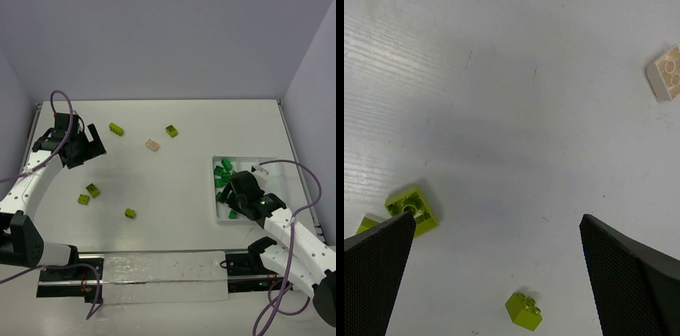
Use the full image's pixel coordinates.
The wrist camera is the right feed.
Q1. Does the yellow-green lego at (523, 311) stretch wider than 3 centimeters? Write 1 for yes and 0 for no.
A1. 1

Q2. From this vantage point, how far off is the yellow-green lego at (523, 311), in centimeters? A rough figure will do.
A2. 32 centimeters

